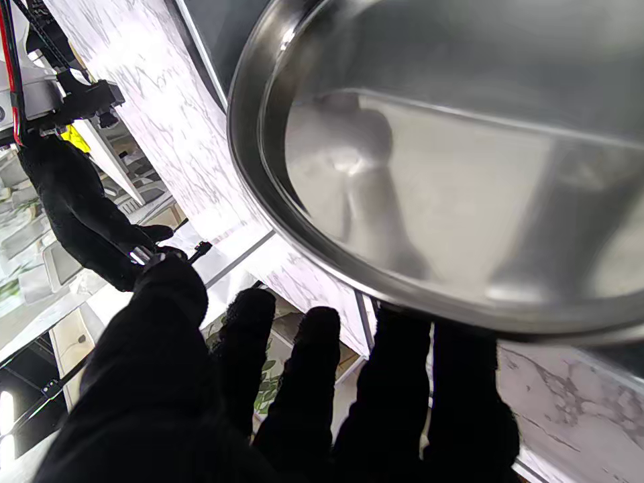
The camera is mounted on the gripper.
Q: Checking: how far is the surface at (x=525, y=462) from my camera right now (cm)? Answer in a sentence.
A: It's about 39.4 cm away.
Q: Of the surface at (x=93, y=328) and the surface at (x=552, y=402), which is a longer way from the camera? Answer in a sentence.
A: The surface at (x=93, y=328) is more distant.
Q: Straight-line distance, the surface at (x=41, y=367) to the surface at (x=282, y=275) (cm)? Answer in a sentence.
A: That's roughly 457.6 cm.
